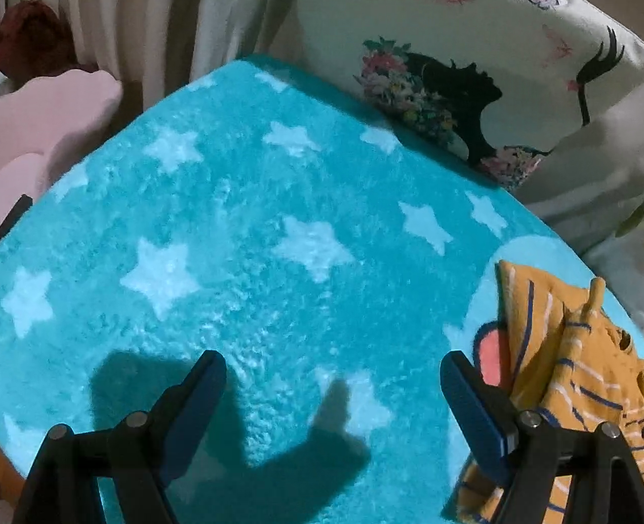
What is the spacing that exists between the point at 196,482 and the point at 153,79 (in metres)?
0.543

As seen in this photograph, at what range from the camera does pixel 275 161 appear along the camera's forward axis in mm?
261

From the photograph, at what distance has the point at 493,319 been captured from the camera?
24.4 centimetres

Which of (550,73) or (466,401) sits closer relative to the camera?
(466,401)

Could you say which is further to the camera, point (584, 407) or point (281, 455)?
point (584, 407)

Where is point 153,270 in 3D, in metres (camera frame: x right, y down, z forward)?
(-0.114, 0.005, 0.188)

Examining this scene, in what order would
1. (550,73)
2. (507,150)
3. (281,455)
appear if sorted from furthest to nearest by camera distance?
1. (507,150)
2. (550,73)
3. (281,455)

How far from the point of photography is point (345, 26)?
0.833ft

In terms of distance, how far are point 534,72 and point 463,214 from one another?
0.166 metres

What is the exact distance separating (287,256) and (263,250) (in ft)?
0.059

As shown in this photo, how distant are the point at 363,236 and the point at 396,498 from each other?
19.7cm

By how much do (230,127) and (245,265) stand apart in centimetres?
14.7

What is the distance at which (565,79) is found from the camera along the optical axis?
6.97 inches

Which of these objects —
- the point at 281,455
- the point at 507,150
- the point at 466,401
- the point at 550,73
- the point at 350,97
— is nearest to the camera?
the point at 466,401

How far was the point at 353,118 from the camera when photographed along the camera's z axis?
1.063ft

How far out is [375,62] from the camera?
0.272 m

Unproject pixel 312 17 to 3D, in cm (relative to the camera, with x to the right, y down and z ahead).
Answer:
(-1.3, -27.2, 26.9)

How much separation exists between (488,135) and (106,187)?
36.9 cm

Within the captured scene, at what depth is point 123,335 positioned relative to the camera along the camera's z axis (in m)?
0.163

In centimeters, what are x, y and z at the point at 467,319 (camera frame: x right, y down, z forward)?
(12.1, 4.7, 23.6)

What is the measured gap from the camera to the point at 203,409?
3.51 inches

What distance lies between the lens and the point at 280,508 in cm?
13.8

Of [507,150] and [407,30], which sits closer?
[407,30]
